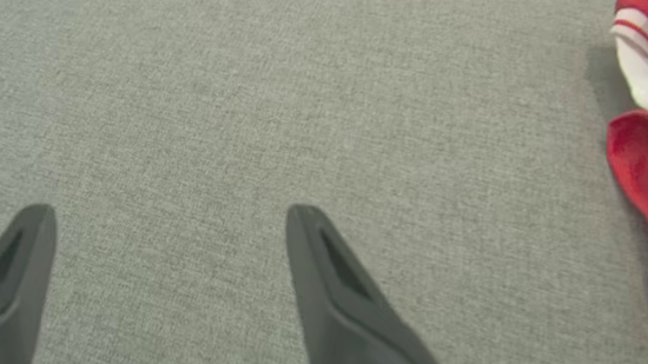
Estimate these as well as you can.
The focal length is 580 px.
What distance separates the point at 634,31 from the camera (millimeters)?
~273 mm
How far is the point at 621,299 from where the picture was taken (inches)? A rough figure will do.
~8 in
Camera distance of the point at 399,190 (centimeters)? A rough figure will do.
~22 cm
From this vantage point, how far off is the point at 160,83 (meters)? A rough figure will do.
~0.24 m
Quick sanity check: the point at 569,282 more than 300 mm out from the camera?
no
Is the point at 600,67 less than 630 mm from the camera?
yes
